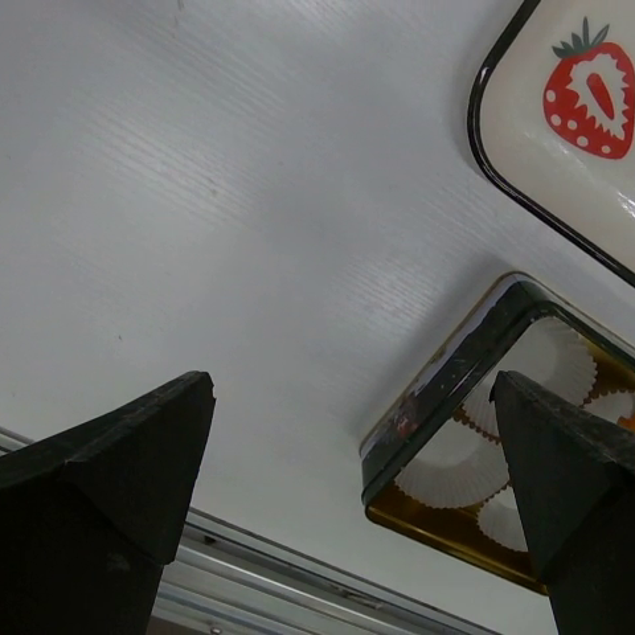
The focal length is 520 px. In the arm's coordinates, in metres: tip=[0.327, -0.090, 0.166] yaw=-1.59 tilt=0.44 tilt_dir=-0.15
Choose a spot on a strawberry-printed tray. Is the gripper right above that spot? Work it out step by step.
Strawberry-printed tray: pixel (631, 119)
Where the gripper would land: (344, 234)
Error right in the image ≈ 0.148 m
Error up in the image ≈ 0.060 m
Image right, in the arm's axes = (cos(yaw), sin(yaw)) = (cos(-1.59), sin(-1.59)) = (-0.019, -1.000)
Image up, in the arm's axes = (-sin(yaw), cos(yaw)) = (1.000, -0.019)
Move = error right * image right + error up * image up = 0.148 * (-0.019, -1.000) + 0.060 * (1.000, -0.019) = (0.057, -0.149) m
Target = tip + move = (0.327, -0.090) + (0.057, -0.149) = (0.384, -0.239) m
Distance to move = sqrt(0.057^2 + (-0.149)^2) = 0.160 m
Lined up (within 0.02 m)? 0.160 >= 0.02, so no
